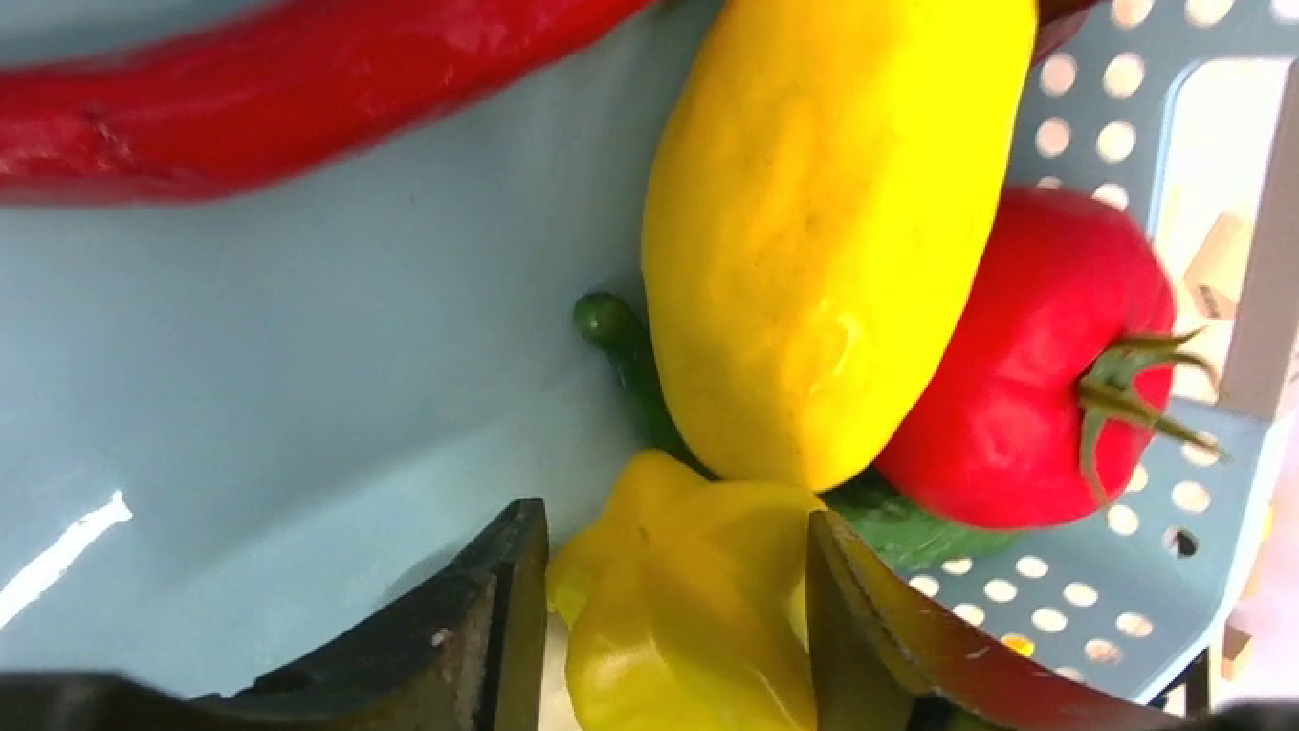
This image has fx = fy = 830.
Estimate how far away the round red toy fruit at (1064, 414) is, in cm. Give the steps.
Actual size ~ 6.7 cm
Edges: (1010, 529), (1146, 240)
Apparent size = sqrt((1146 - 1010)**2 + (529 - 240)**2) = 319 px
Depth = focal length * actual size / apparent size = 830 * 6.7 / 319 = 17.4 cm
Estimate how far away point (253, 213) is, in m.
0.128
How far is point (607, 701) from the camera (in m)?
0.140
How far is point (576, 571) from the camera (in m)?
0.145
